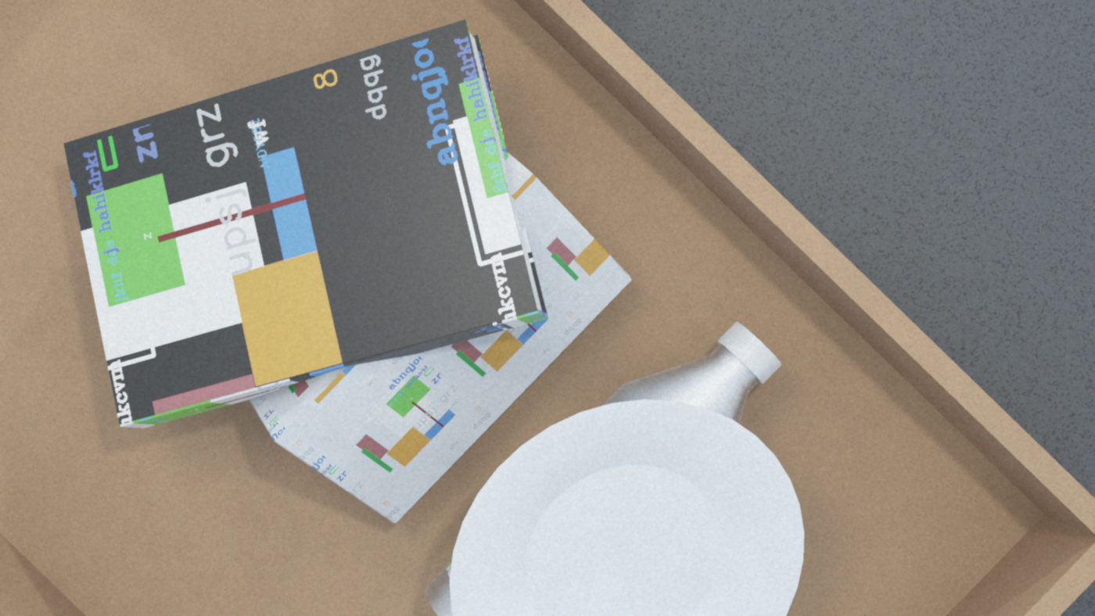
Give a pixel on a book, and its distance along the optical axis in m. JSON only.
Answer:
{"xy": [302, 227], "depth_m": 0.644}

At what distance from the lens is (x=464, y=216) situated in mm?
630

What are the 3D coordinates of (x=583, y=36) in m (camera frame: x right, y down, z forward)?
(0.016, -0.124, 0.650)

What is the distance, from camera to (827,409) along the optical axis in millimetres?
723

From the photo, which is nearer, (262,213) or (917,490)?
(262,213)

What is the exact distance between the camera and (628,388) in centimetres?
67.8

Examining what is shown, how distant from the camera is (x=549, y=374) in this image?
72.3cm

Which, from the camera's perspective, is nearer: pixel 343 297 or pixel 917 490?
pixel 343 297

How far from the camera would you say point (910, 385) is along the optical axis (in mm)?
723

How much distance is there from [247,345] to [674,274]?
0.715ft

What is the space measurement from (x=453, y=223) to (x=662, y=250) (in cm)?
13.6

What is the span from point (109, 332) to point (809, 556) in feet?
1.185

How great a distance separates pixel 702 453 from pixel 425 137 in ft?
0.618

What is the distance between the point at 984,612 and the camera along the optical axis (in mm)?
689

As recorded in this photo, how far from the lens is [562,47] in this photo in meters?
0.721

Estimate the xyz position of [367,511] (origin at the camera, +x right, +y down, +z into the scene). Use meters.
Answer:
(-0.092, 0.104, 0.724)

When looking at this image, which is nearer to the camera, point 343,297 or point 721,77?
point 343,297

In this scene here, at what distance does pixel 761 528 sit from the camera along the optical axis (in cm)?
65.6
